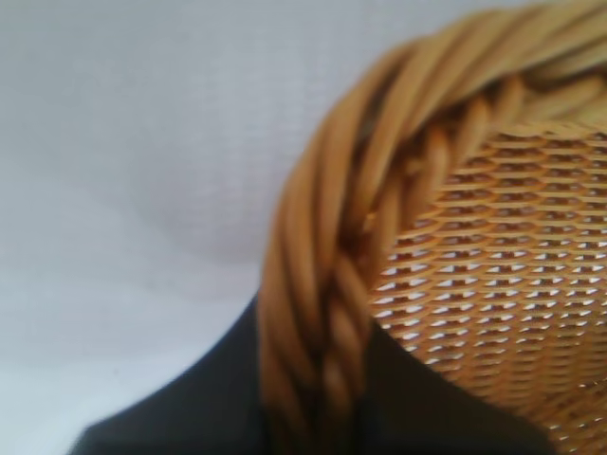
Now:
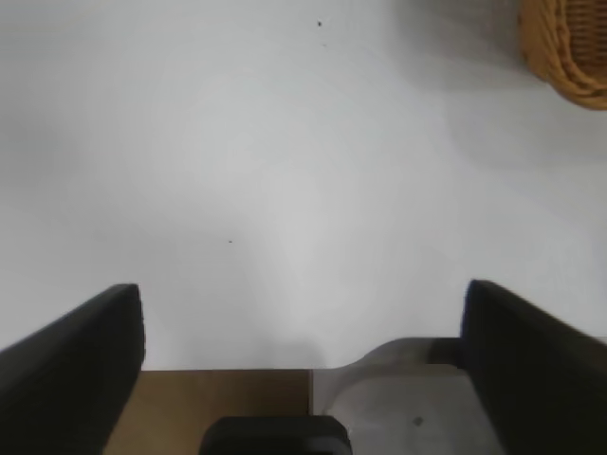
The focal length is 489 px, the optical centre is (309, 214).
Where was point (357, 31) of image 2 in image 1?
out of view
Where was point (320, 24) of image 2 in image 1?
out of view
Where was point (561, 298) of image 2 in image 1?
out of view
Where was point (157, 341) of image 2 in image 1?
out of view
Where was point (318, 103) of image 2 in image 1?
out of view
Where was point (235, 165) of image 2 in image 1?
out of view
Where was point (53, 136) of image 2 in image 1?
out of view
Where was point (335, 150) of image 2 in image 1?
out of view
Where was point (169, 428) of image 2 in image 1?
out of view
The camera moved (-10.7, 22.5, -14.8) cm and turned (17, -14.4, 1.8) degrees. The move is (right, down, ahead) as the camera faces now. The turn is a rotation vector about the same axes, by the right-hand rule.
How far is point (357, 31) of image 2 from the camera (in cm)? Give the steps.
Match in image 1: out of view, so can't triangulate
Depth ~ 34.8 cm
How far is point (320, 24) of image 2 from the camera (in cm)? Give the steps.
Match in image 1: out of view, so can't triangulate
Depth ~ 34.6 cm
